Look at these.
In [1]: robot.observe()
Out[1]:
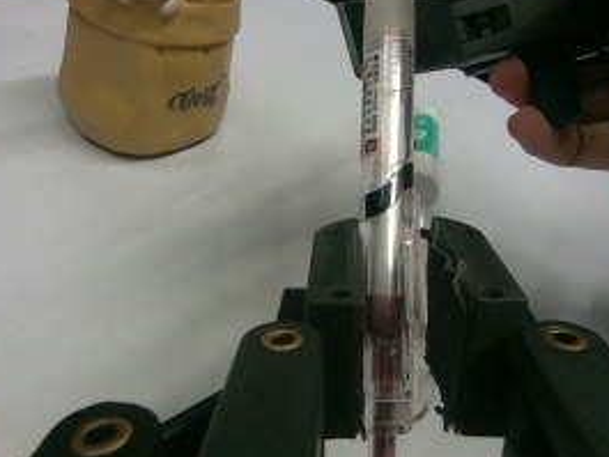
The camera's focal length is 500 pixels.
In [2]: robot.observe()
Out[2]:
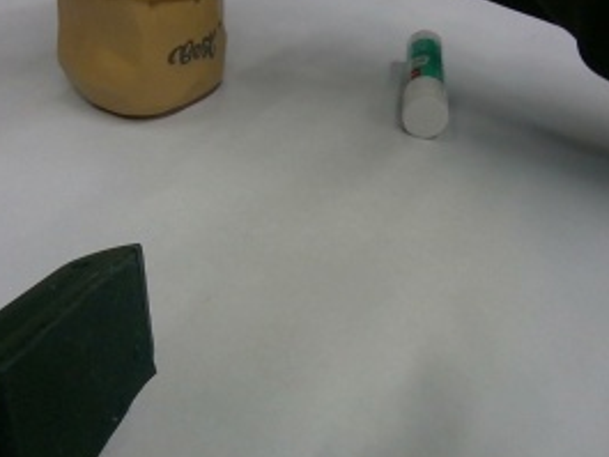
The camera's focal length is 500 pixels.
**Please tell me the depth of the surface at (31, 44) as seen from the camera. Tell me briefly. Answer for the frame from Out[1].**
Close to 32 cm.

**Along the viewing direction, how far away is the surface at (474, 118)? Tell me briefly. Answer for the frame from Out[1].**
About 42 cm.

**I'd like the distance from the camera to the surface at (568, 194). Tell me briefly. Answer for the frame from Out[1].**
It's 35 cm away.

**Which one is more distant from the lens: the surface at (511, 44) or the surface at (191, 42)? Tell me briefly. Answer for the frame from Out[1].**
The surface at (191, 42) is more distant.

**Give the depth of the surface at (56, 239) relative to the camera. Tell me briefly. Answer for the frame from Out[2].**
About 20 cm from the camera.

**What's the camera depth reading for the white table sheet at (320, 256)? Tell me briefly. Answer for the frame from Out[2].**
21 cm, roughly.

